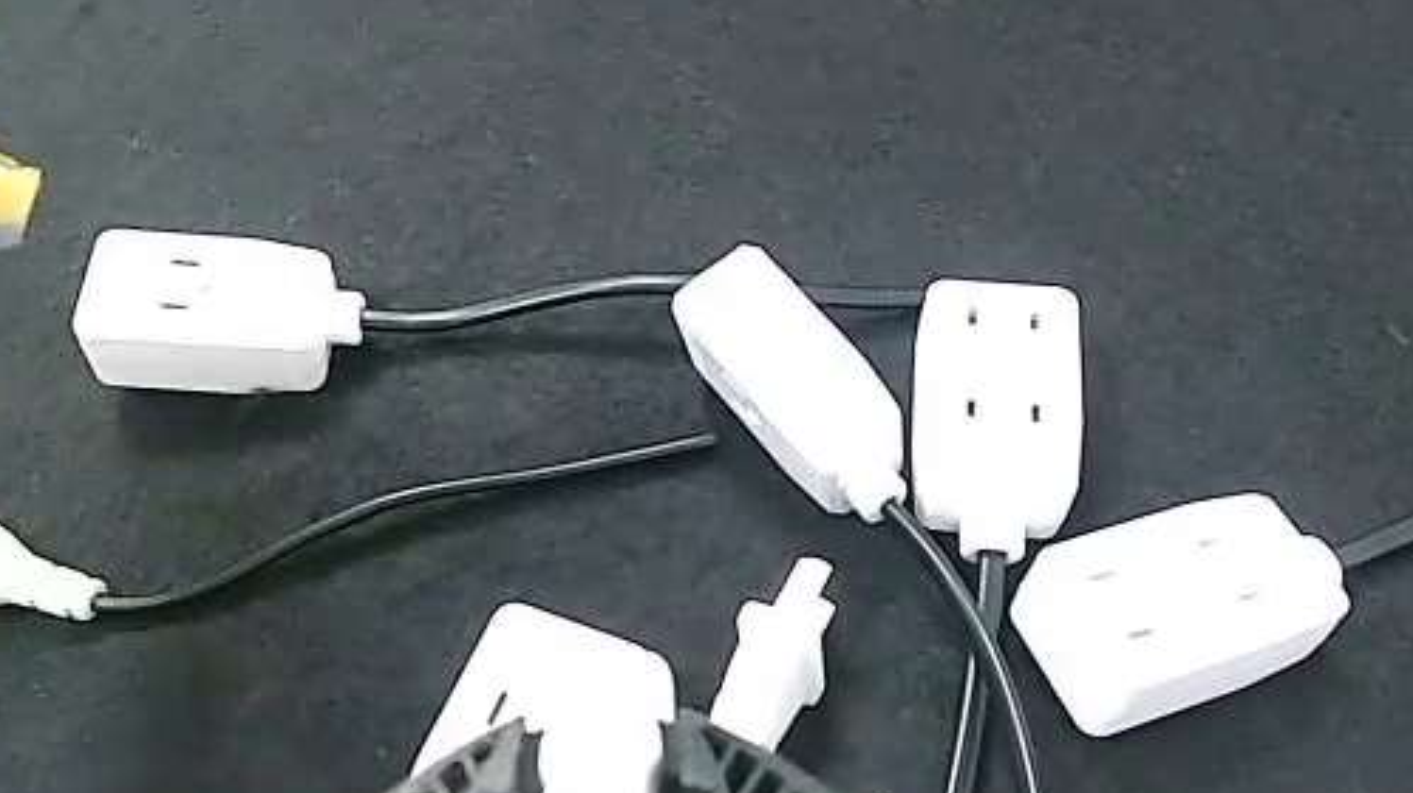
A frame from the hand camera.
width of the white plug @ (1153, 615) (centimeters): 3.1
